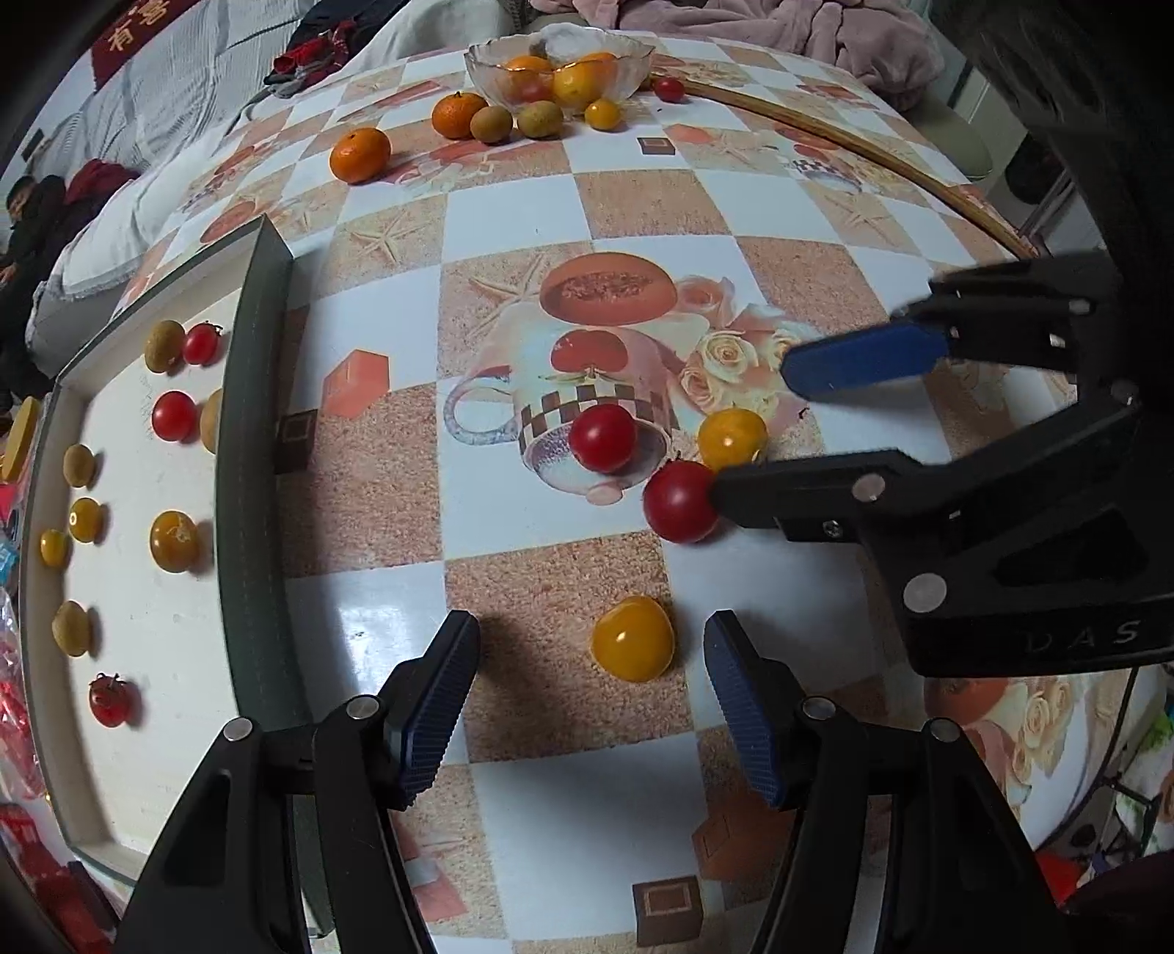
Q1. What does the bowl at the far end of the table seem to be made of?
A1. The bowl seems to be made of clear glass or clear plastic.

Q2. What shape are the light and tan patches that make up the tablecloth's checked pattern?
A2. Roughly square

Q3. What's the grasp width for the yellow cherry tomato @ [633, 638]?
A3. 0.9 inches

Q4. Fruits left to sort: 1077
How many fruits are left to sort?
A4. There are 1077 fruits left to sort.

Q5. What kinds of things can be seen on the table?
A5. Small tomatoes, orange citrus fruit, brownish round fruits, a bowl, a shallow box and a long stick

